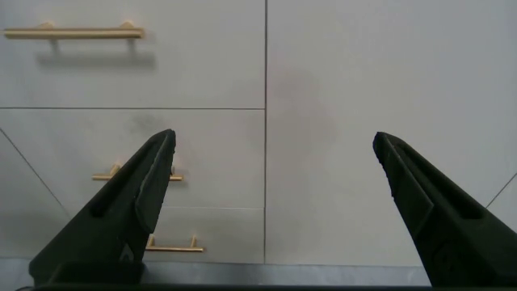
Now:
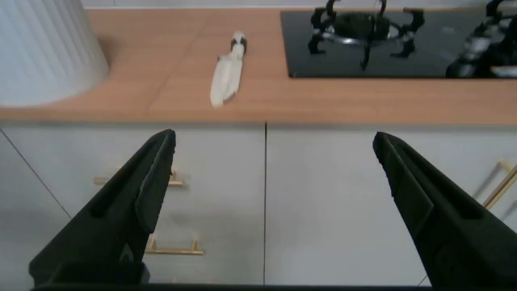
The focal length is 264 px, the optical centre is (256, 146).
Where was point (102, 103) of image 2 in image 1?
out of view
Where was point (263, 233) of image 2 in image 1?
[260, 170]
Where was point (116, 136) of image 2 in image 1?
out of view
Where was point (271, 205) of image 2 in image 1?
[269, 116]
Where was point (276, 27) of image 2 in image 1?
out of view
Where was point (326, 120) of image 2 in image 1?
out of view
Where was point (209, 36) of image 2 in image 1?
out of view
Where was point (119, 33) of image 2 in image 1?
out of view
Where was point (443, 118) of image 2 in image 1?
out of view
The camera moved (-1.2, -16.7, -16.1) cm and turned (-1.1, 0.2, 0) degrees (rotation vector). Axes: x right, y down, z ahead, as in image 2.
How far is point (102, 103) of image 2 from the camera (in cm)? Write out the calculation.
In image 1: out of view, so can't triangulate
Depth by eye ≈ 36.3 cm
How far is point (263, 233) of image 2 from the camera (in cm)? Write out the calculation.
In image 1: (260, 170)
Lens distortion: small
Without the rotation = (260, 170) rotated by (1.1, -0.2, 0) degrees = (259, 165)
Shift in y = 165 - 233 = -68 px
Pixels from centre = 165 - 146 = 19 px
Depth = (focal length · move down - pixels from centre · move ahead) / shift = (264 · (-16.7) - 19 · (-16.1)) / (-68) = (-4408.8 - (-305.9)) / (-68) = -4102.9 / (-68) = 60.3 cm
